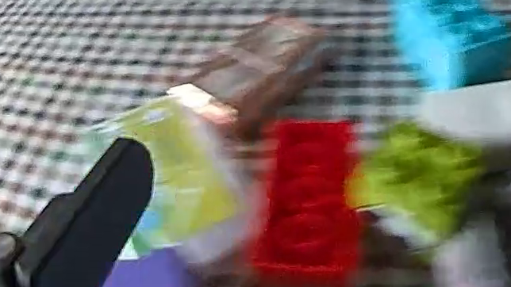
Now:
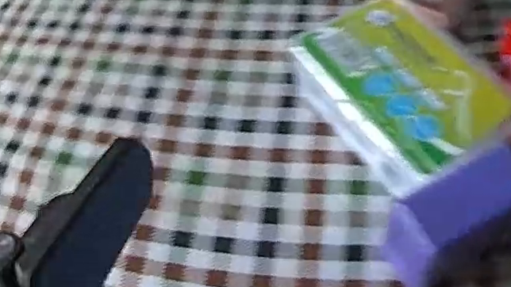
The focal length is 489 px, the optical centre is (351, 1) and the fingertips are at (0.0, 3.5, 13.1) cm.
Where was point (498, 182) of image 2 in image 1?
[150, 279]
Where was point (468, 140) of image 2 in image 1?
[183, 233]
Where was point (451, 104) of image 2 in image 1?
[180, 201]
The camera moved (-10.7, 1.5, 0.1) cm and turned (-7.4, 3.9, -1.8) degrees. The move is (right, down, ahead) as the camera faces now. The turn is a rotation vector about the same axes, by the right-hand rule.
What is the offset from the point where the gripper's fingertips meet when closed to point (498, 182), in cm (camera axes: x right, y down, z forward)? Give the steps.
In image 1: (150, 279)
Lens distortion: too large to triangulate
Estimated depth ≈ 11.9 cm
Right of the camera ≈ 3.9 cm
Down from the camera ≈ 4.8 cm
Offset = (right, down, depth) - fingertips = (3.9, 4.8, 11.9) - (0.0, 3.5, 13.1) = (3.9, 1.3, -1.2) cm
Between the fingers? maybe
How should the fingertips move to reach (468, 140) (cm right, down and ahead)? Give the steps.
In image 1: (183, 233)
Lens distortion: too large to triangulate
Estimated depth ≈ 14.7 cm
Right of the camera ≈ 3.7 cm
Down from the camera ≈ 4.4 cm
Offset = (right, down, depth) - fingertips = (3.7, 4.4, 14.7) - (0.0, 3.5, 13.1) = (3.7, 0.9, 1.6) cm
Between the fingers? maybe
